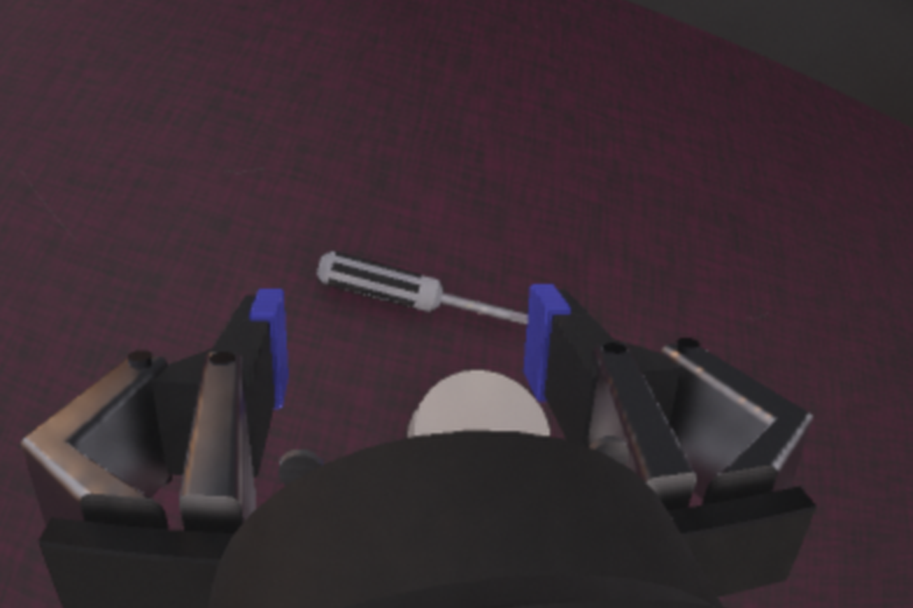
<question>How should the TCP move vertically in its camera image, up or down, to point straight at the spot at x=539, y=429?
1) down
2) up</question>
<answer>1</answer>
<question>In the direction the gripper is pointing, how far off is the screwdriver located at x=397, y=285?
1) 183 millimeters
2) 62 millimeters
3) 107 millimeters</question>
<answer>3</answer>
<question>Determine if the spot at x=539, y=429 is positioned left of the end effector.
1) No
2) Yes</question>
<answer>1</answer>
